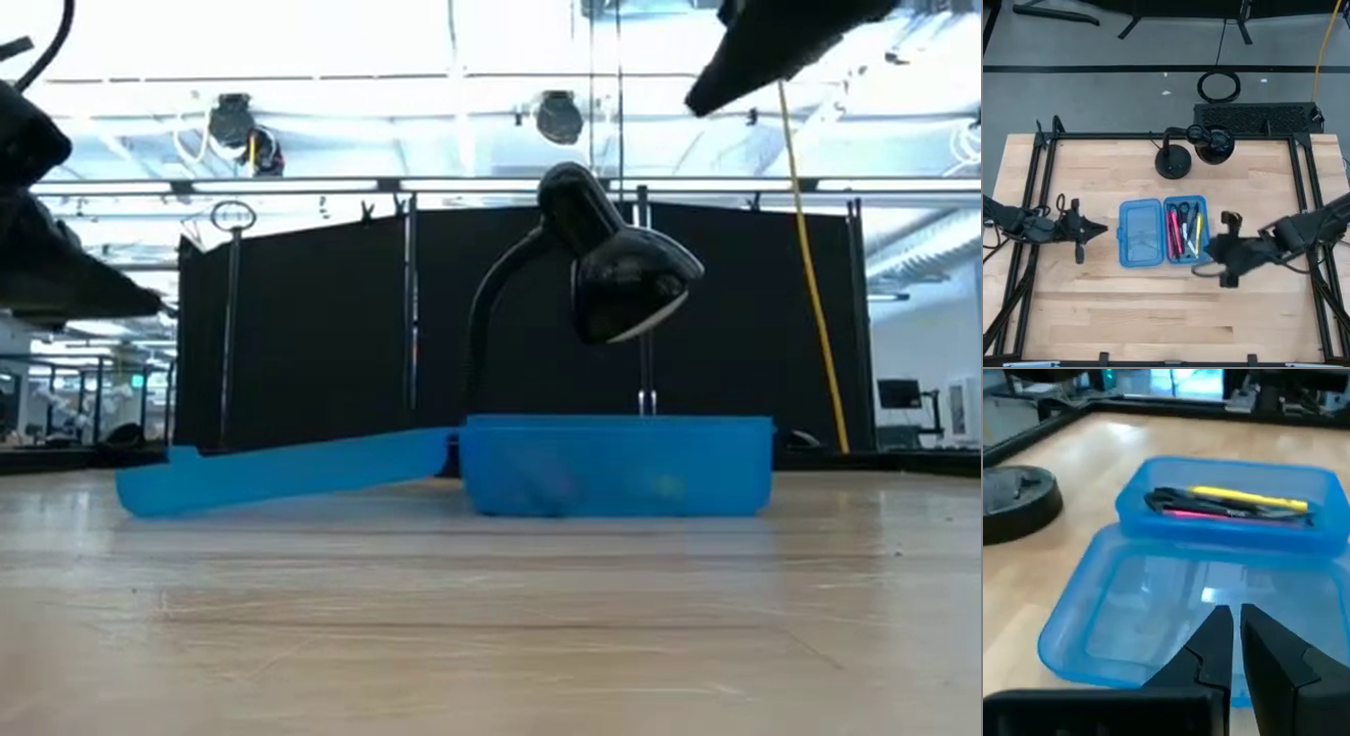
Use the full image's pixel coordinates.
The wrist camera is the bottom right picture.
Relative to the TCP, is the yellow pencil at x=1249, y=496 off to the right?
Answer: Yes
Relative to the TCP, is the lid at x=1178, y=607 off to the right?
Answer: No
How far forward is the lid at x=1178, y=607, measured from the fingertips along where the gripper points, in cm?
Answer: Looks like 13.4cm.
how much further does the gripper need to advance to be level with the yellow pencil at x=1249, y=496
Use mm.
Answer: The yellow pencil at x=1249, y=496 is 256mm ahead.
